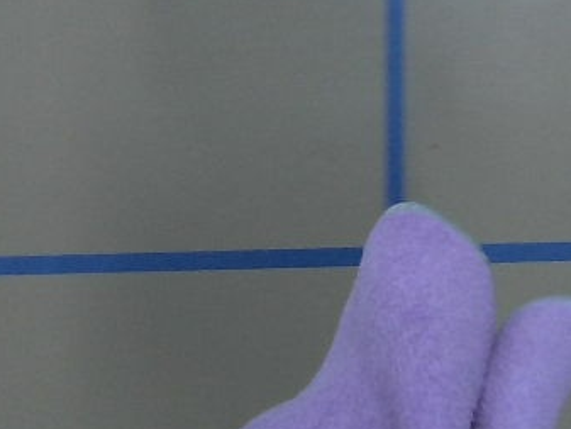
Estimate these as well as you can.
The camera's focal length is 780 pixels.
est. distance the surface at 107,312 to the surface at 331,155 ... 143 mm.
depth at the surface at 375,367 ... 204 mm.
distance from camera to the surface at 78,177 ... 435 mm.
3D dist the surface at 2,112 to the surface at 156,350 ... 153 mm.
the surface at 2,112 depth (from camera) ... 444 mm.
the surface at 156,350 camera range ... 425 mm.
